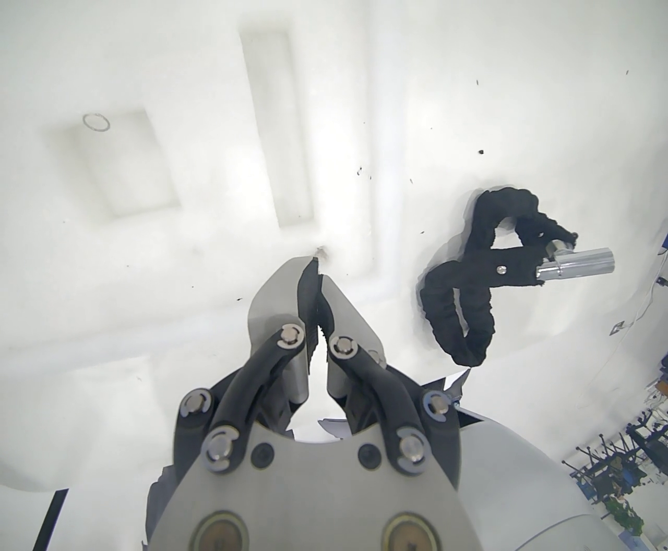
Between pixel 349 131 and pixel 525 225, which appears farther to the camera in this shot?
pixel 525 225

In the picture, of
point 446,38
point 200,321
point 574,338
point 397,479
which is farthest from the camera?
point 574,338

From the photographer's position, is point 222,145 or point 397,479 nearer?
point 397,479

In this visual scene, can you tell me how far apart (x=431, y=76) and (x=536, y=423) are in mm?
3277

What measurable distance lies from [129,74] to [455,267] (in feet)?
0.838

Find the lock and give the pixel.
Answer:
[470,293]

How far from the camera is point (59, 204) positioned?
0.137 m

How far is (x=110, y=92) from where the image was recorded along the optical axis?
11.8 cm

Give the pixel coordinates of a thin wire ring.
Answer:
[97, 122]

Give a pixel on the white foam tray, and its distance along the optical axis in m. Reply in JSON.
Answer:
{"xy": [219, 293], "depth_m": 0.196}

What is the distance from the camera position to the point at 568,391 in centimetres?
207.6

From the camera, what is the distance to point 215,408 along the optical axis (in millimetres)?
72

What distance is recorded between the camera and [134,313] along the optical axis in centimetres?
18.7

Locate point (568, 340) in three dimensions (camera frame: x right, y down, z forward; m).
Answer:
(1.766, 0.430, 1.659)

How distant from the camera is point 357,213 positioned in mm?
190

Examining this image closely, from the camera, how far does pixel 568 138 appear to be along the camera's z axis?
7.93 inches

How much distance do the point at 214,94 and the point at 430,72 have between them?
0.444 ft

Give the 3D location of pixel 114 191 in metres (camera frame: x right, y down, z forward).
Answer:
(-0.122, -0.052, 0.142)

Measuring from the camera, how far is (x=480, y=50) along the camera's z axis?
6.02 inches

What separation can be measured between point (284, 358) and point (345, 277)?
14.1 cm
